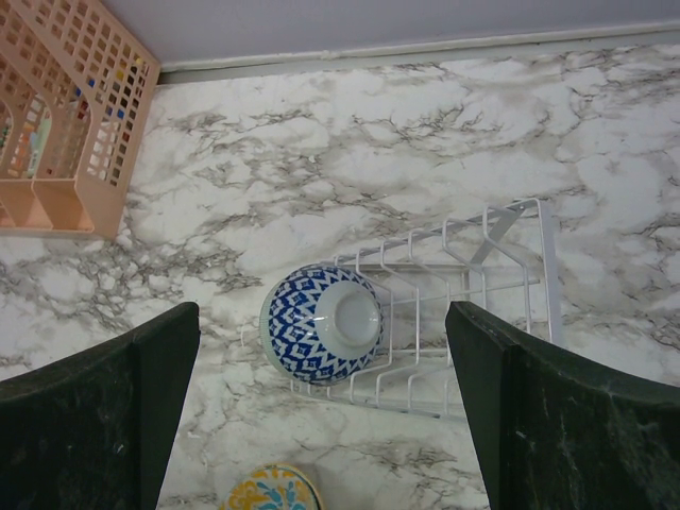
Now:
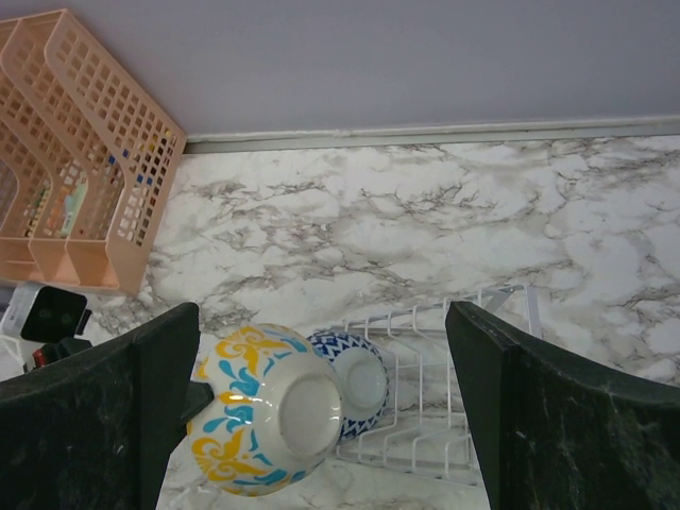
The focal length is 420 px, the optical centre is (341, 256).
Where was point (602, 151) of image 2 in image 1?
[624, 62]
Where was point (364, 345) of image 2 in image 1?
[355, 279]
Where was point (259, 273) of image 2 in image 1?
[244, 211]
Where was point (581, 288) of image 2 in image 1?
[594, 216]
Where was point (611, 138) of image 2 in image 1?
[634, 47]
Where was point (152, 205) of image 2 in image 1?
[125, 141]
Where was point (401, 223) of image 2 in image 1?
[396, 151]
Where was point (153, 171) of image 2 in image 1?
[124, 103]
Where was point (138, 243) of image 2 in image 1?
[113, 183]
